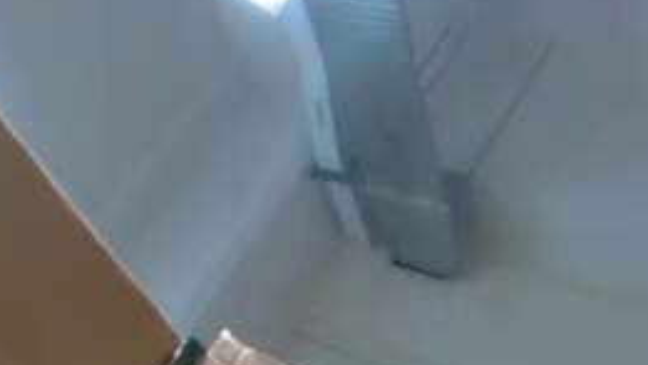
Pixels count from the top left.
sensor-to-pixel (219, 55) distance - 2.38 meters.
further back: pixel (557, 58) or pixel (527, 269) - Pixel (527, 269).
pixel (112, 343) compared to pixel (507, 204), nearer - Pixel (112, 343).
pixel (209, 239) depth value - 2.52 meters.
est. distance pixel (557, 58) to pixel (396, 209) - 0.75 meters.
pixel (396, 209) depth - 2.66 meters.
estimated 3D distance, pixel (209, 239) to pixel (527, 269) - 1.12 meters.
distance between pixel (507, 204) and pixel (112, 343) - 1.97 meters.
